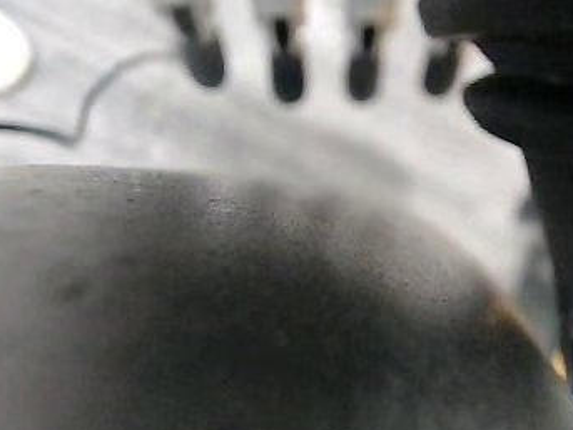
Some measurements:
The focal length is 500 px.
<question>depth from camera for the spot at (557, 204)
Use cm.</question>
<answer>6.0</answer>
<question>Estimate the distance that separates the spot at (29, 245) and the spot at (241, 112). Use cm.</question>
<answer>50.7</answer>
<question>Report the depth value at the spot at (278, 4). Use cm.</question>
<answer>14.4</answer>
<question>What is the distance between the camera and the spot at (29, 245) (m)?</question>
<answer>0.113</answer>
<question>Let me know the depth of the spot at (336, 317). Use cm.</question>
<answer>8.2</answer>
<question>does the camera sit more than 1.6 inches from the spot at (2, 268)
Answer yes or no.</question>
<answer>yes</answer>
